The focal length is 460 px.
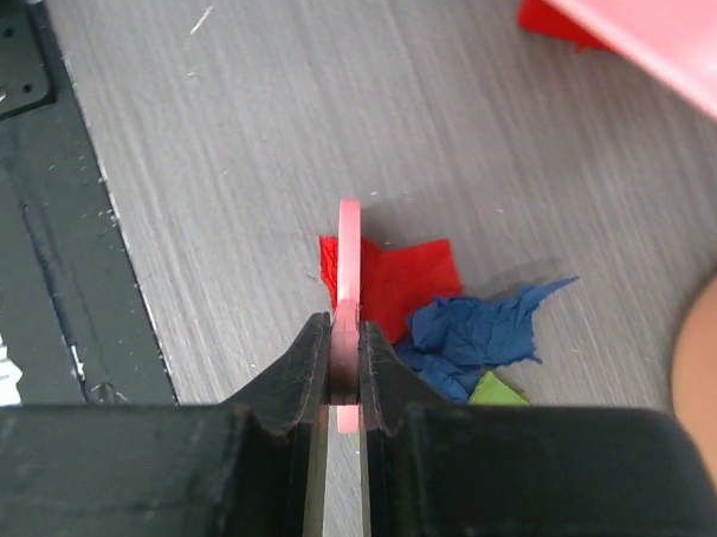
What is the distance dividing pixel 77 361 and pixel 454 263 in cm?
27.0

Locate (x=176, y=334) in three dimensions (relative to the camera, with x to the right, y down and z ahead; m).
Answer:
(-0.126, 0.045, 0.318)

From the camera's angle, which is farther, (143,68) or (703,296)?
(143,68)

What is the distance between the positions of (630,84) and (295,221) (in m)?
0.241

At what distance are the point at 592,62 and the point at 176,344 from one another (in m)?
0.339

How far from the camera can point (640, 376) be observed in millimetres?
309

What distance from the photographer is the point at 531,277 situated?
1.017 feet

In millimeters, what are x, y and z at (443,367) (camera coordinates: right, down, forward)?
(55, 64, 303)

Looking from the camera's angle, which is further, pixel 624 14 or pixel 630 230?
pixel 630 230

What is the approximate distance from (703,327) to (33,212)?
44.1cm

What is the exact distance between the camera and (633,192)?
30.7cm

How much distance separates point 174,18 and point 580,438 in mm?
366

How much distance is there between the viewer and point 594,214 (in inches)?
12.14

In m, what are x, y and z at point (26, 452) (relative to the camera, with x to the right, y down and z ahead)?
(-0.023, 0.013, 0.032)

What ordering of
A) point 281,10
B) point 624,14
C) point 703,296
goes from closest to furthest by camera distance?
1. point 624,14
2. point 703,296
3. point 281,10

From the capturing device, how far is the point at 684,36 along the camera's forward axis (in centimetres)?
12.8

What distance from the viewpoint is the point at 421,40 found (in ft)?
1.019

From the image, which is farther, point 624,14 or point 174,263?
point 174,263

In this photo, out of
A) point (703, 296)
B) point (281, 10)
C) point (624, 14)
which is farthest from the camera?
point (281, 10)

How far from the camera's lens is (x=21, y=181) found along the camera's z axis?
12.46 inches

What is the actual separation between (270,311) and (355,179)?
0.107 m

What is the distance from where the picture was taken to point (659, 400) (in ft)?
1.012

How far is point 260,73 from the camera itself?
31.4 centimetres
